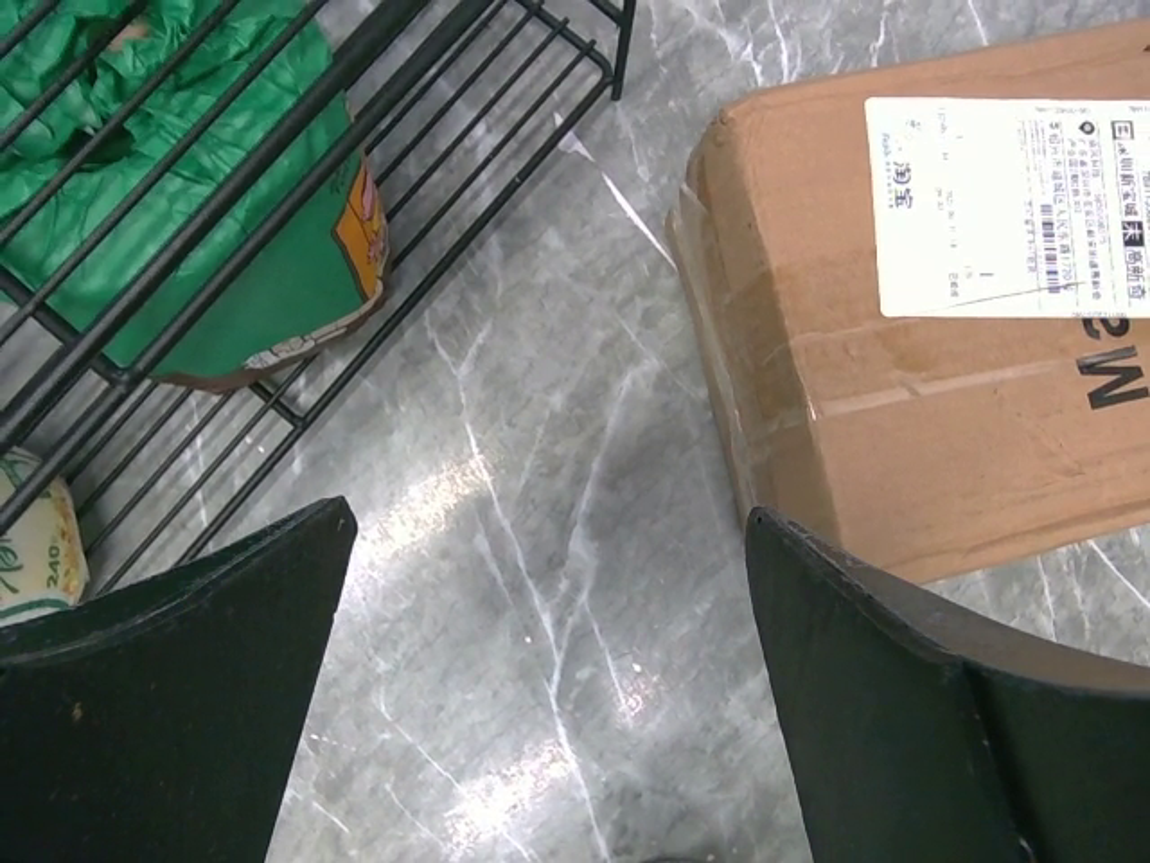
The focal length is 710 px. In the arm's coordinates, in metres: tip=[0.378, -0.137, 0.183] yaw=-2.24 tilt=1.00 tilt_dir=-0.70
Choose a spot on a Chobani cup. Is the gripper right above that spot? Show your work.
Chobani cup: at (42, 549)
Where the gripper would land: (546, 520)
Gap right in the image ≈ -0.190 m
Gap up in the image ≈ -0.013 m
Image right, in the arm's axes = (cos(yaw), sin(yaw)) = (cos(-2.24), sin(-2.24)) = (-0.620, -0.784)
Image up, in the arm's axes = (-sin(yaw), cos(yaw)) = (0.784, -0.620)
Move = gap right * image right + gap up * image up = -0.190 * (-0.620, -0.784) + (-0.013) * (0.784, -0.620) = (0.108, 0.157) m
New position = tip + move = (0.378, -0.137) + (0.108, 0.157) = (0.486, 0.020) m
Length of the move = sqrt(0.108^2 + 0.157^2) = 0.191 m
Lined up (within 0.02 m)? 0.191 >= 0.02, so no
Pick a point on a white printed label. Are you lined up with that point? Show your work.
White printed label: at (1012, 205)
Where the gripper would land: (546, 520)
Gap right in the image ≈ 0.152 m
Gap up in the image ≈ 0.104 m
Image right, in the arm's axes = (cos(yaw), sin(yaw)) = (cos(-2.24), sin(-2.24)) = (-0.620, -0.784)
Image up, in the arm's axes = (-sin(yaw), cos(yaw)) = (0.784, -0.620)
Move = gap right * image right + gap up * image up = 0.152 * (-0.620, -0.784) + 0.104 * (0.784, -0.620) = (-0.013, -0.184) m
New position = tip + move = (0.378, -0.137) + (-0.013, -0.184) = (0.365, -0.321) m
Length of the move = sqrt((-0.013)^2 + (-0.184)^2) = 0.184 m
Lined up (within 0.02 m)? 0.184 >= 0.02, so no
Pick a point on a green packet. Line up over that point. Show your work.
Green packet: at (309, 288)
Where the gripper would land: (546, 520)
Gap right in the image ≈ -0.083 m
Gap up in the image ≈ 0.079 m
Image right, in the arm's axes = (cos(yaw), sin(yaw)) = (cos(-2.24), sin(-2.24)) = (-0.620, -0.784)
Image up, in the arm's axes = (-sin(yaw), cos(yaw)) = (0.784, -0.620)
Move = gap right * image right + gap up * image up = -0.083 * (-0.620, -0.784) + 0.079 * (0.784, -0.620) = (0.113, 0.016) m
New position = tip + move = (0.378, -0.137) + (0.113, 0.016) = (0.491, -0.121) m
Length of the move = sqrt(0.113^2 + 0.016^2) = 0.114 m
Lined up before the move (within 0.02 m)? 0.114 >= 0.02, so no
